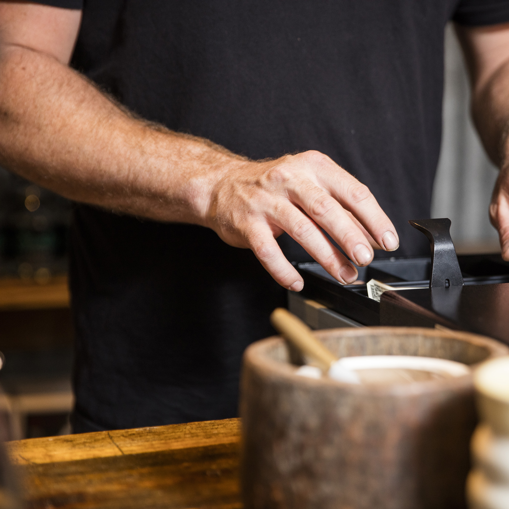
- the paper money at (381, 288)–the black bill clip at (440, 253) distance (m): 0.07
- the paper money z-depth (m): 1.08
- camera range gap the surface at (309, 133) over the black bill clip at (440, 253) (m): 0.40
